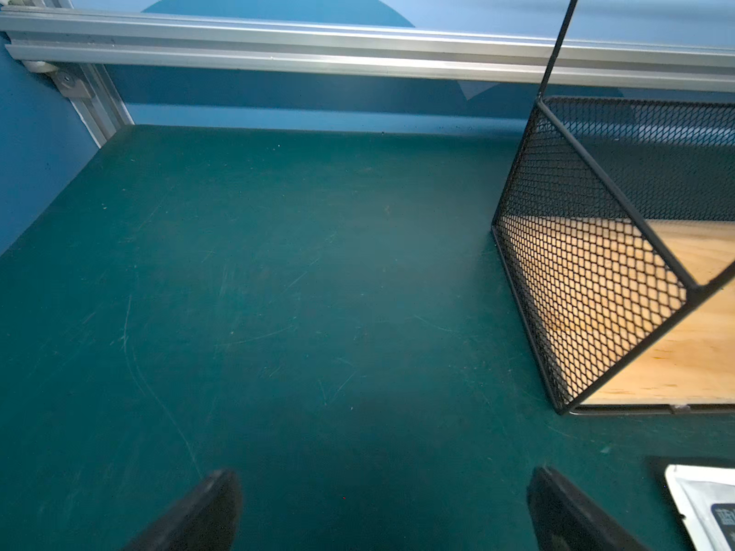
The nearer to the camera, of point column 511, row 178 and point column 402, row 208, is point column 511, row 178.
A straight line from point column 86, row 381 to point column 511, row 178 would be 29.5 cm long.
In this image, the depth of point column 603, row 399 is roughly 15.4 cm.
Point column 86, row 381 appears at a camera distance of 18.1 cm.
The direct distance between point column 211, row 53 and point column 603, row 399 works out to 38.7 cm.
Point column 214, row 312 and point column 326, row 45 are 23.9 cm apart.
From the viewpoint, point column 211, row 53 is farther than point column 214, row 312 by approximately 8.6 cm.
